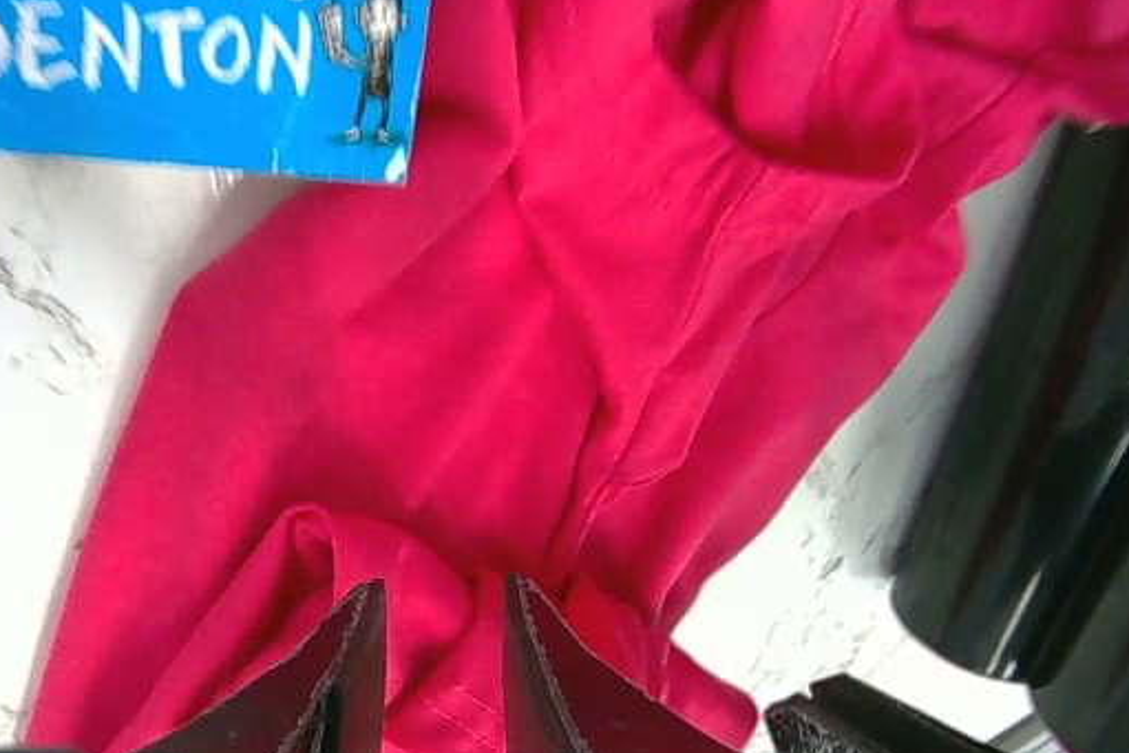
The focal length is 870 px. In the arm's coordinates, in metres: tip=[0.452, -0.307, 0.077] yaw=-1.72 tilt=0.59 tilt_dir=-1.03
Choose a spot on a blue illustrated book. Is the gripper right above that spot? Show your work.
Blue illustrated book: pixel (252, 62)
Going straight down, the gripper lands at: (332, 466)
Error right in the picture ~ -0.015 m
Error up in the picture ~ 0.082 m
Picture right, in the arm's axes = (cos(yaw), sin(yaw)) = (cos(-1.72), sin(-1.72)) = (-0.149, -0.989)
Picture up, in the arm's axes = (-sin(yaw), cos(yaw)) = (0.989, -0.149)
Move = error right * picture right + error up * picture up = -0.015 * (-0.149, -0.989) + 0.082 * (0.989, -0.149) = (0.083, 0.003) m
Target = tip + move = (0.452, -0.307) + (0.083, 0.003) = (0.535, -0.304) m
Length of the move = sqrt(0.083**2 + 0.003**2) = 0.083 m
Lined up (within 0.02 m)? 0.083 >= 0.02, so no
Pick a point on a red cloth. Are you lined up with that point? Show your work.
Red cloth: pixel (562, 361)
Going straight down, the gripper lands at: (332, 466)
Error right in the picture ~ 0.056 m
Error up in the picture ~ 0.016 m
Picture right, in the arm's axes = (cos(yaw), sin(yaw)) = (cos(-1.72), sin(-1.72)) = (-0.149, -0.989)
Picture up, in the arm's axes = (-sin(yaw), cos(yaw)) = (0.989, -0.149)
Move = error right * picture right + error up * picture up = 0.056 * (-0.149, -0.989) + 0.016 * (0.989, -0.149) = (0.007, -0.058) m
Target = tip + move = (0.452, -0.307) + (0.007, -0.058) = (0.459, -0.365) m
Length of the move = sqrt(0.007**2 + (-0.058)**2) = 0.058 m
Lined up (within 0.02 m)? 0.058 >= 0.02, so no
